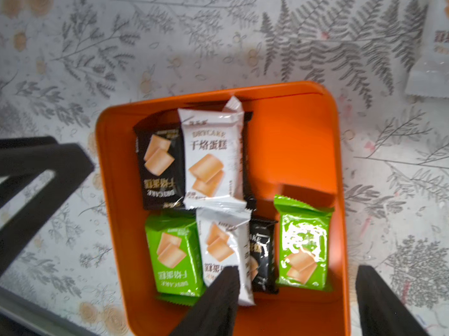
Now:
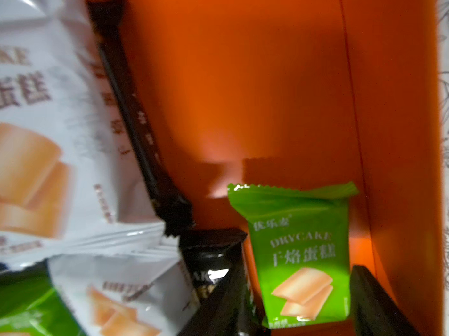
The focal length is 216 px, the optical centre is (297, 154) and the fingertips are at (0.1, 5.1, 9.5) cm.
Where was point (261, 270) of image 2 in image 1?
[281, 244]
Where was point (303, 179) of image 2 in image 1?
[308, 200]
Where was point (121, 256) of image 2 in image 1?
[226, 214]
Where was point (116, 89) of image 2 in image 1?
[243, 146]
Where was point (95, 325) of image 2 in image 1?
[206, 244]
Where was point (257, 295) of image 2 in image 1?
[275, 260]
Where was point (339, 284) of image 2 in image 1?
[320, 264]
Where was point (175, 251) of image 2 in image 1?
[248, 216]
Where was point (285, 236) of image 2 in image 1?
[296, 227]
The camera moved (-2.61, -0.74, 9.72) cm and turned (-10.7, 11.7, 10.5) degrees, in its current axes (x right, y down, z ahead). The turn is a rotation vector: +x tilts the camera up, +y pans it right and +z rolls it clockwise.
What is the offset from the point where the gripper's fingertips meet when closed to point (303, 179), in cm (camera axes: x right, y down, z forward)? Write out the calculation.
Match in image 1: (308, 200)
Lens distortion: small, but non-square pixels can throw off triangulation
Depth by eye ≈ 10.1 cm
Right of the camera = (x − centre x) × depth ÷ focal length = (303 − 297) × 10.1 ÷ 216 = 0.3 cm
Down from the camera = (y − centre y) × depth ÷ focal length = (179 − 154) × 10.1 ÷ 216 = 1.2 cm
Offset = (right, down, depth) − fingertips = (0.3, 1.2, 10.1) − (0.1, 5.1, 9.5) = (0.2, -3.9, 0.6) cm
Between the fingers? no
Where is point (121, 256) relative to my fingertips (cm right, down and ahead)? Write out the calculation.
Match in image 1: (226, 214)
Lens distortion: small
Corrected for the turn = (226, 214) rotated by (10.7, -11.7, -10.5) degrees = (187, 192)
Parallax in x = 187 − 121 = 66 px
Pixels from centre = 187 − 297 = -110 px
Depth = (focal length × move right − pixels from centre × move ahead) ÷ parallax = (216 × (-2.61) − (-110) × 9.72) ÷ 66 = (-563.76 − (-1069.2)) ÷ 66 = 505.44 ÷ 66 = 7.7 cm
Right of the camera ≈ -6.3 cm
Down from the camera ≈ 3.4 cm
Offset = (right, down, depth) − fingertips = (-6.3, 3.4, 7.7) − (0.1, 5.1, 9.5) = (-6.4, -1.7, -1.8) cm
Between the fingers? no
